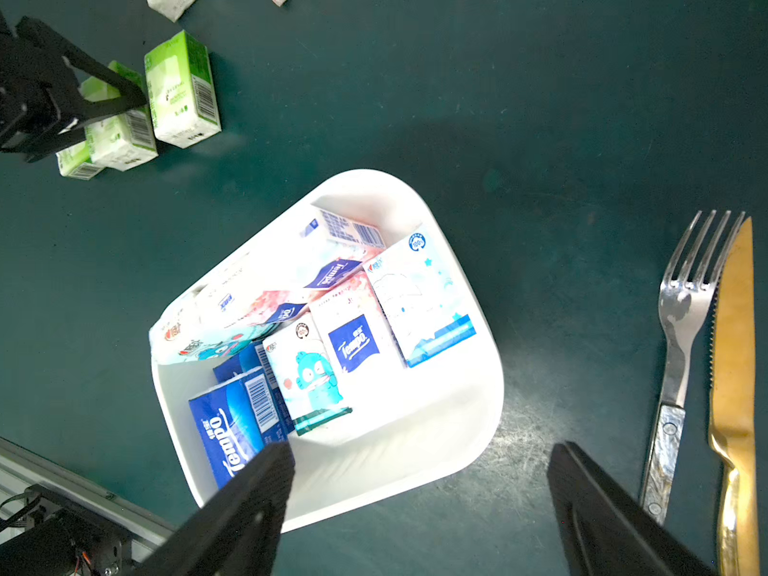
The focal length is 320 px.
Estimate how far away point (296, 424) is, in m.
0.246
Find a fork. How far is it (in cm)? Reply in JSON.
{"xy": [686, 293], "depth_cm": 18.8}
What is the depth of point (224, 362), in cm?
27.0
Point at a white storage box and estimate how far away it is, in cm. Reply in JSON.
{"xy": [424, 447], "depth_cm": 20.7}
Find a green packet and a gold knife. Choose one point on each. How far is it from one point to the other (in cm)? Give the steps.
Green packet: pixel (180, 85), depth ≈ 27.8 cm
Gold knife: pixel (731, 435), depth ≈ 18.2 cm
Difference in the image plane ≈ 44.7 cm
Depth difference = 27.8 - 18.2 = 9.6 cm
Straight-line distance = √(difference in the image plane² + depth difference²) = √(44.7² + 9.6²) = 45.7 cm
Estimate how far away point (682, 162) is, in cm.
18.9
